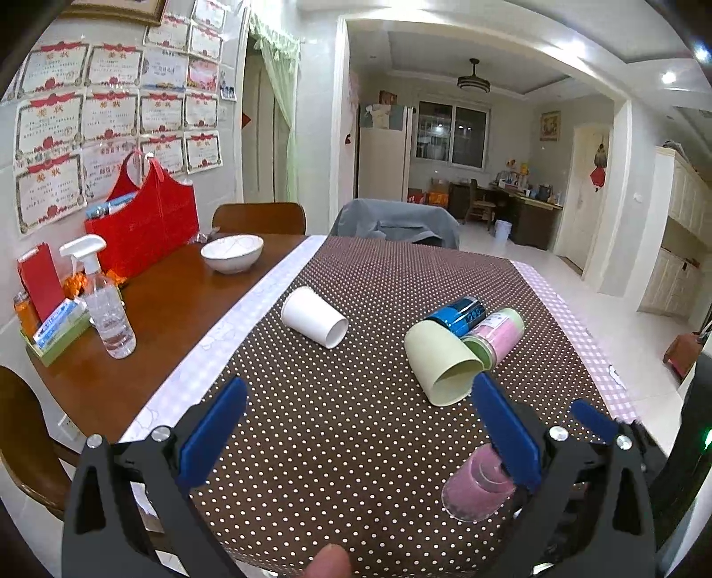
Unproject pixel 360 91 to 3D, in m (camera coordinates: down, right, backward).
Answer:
(-2.874, 0.040, -3.036)

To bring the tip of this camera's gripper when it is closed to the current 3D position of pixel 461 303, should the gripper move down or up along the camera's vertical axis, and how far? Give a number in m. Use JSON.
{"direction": "up", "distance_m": 0.026}

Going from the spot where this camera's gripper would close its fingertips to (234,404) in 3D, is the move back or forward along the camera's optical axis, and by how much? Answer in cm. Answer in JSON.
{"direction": "back", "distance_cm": 3.4}

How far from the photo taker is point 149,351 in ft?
1.199

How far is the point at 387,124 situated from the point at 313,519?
4.063 metres

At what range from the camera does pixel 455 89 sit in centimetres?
364.1

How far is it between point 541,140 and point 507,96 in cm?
103.8

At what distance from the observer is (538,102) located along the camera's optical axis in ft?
9.933

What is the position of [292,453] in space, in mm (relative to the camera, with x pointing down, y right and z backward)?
(167, -70, -253)

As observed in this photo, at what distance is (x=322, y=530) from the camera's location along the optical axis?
0.180 meters

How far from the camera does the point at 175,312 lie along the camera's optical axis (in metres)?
0.470

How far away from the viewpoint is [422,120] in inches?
161.30

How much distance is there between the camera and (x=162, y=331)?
416mm

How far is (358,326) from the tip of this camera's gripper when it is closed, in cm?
33.7

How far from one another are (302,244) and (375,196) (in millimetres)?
3320

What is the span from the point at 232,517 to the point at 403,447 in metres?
0.197

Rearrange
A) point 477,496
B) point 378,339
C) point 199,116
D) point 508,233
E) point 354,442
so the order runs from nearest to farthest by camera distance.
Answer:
point 477,496 < point 354,442 < point 378,339 < point 199,116 < point 508,233

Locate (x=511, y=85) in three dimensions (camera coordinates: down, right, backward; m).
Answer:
(-3.484, 2.513, -2.936)

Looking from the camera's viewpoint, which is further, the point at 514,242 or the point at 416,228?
the point at 514,242

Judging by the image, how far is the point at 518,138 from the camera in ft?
12.404

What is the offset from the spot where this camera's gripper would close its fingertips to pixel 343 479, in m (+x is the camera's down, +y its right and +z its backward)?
(0.148, -0.014, -0.100)

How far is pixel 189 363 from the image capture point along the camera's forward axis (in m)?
0.352

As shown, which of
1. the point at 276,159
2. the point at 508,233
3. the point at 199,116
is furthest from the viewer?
the point at 508,233

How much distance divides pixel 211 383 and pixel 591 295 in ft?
11.286

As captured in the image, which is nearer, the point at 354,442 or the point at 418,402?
the point at 354,442

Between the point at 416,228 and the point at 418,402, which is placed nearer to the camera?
the point at 418,402

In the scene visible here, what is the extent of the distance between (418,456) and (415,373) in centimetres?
10.9
